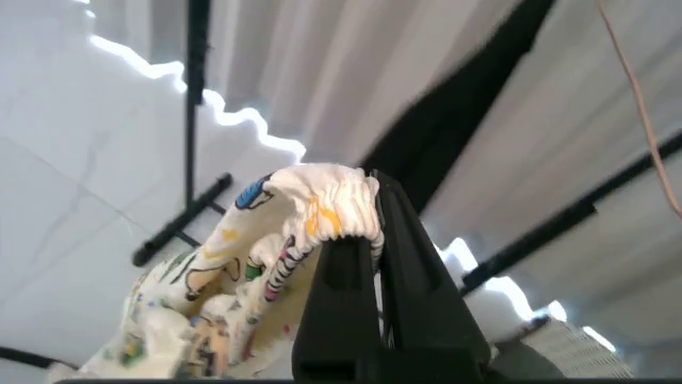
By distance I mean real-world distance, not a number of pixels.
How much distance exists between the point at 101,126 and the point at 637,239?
1.730m

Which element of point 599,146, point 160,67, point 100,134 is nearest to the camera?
point 599,146

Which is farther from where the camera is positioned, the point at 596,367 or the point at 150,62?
the point at 150,62

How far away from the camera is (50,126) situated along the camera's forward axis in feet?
3.570

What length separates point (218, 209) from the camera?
1.116 metres

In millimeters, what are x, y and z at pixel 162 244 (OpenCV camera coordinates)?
(-491, 149, 961)

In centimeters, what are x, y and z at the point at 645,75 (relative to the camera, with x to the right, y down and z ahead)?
(70.7, -26.7, 78.4)

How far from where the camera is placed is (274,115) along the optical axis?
54.03 inches

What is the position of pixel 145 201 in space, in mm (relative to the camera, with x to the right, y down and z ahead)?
(-586, 30, 1044)

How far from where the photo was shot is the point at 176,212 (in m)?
1.053

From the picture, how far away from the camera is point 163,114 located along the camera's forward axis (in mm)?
1256

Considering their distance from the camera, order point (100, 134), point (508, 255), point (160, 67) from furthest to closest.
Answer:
point (160, 67), point (100, 134), point (508, 255)

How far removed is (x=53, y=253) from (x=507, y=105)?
1279 millimetres

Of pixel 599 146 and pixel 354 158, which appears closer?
pixel 599 146

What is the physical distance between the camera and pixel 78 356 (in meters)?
0.762

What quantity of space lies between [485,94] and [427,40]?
0.596 meters

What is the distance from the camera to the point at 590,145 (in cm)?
93.2

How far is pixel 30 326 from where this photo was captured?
2.529 feet

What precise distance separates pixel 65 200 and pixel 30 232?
117mm

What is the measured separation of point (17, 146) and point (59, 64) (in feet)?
1.310

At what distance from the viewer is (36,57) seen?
123.0 centimetres

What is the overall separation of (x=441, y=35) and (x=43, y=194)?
119.1cm

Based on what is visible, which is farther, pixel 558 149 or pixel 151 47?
pixel 151 47
